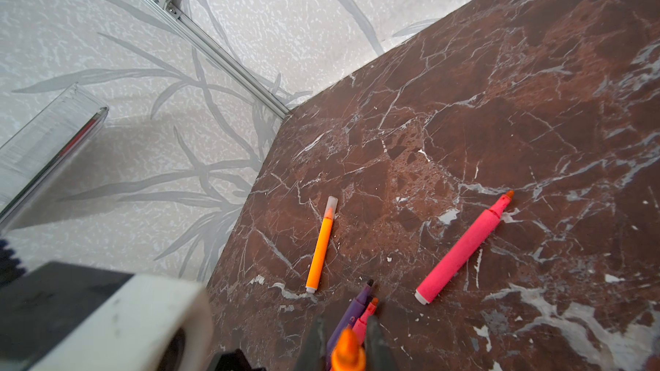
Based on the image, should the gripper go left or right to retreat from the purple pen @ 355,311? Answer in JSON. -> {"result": "left"}
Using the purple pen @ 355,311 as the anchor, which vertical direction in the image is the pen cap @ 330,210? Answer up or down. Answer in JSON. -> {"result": "up"}
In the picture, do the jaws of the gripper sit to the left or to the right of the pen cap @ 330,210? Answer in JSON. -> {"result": "right"}
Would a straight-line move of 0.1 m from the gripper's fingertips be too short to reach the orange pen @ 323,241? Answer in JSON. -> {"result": true}
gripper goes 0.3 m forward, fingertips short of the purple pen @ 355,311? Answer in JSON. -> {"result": false}
